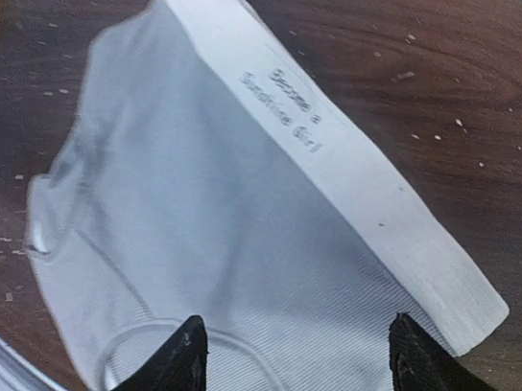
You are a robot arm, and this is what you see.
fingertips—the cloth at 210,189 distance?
It's 101 millimetres.
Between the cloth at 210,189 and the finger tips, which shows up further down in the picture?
In the picture, the finger tips appear further down.
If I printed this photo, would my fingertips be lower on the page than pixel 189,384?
No.
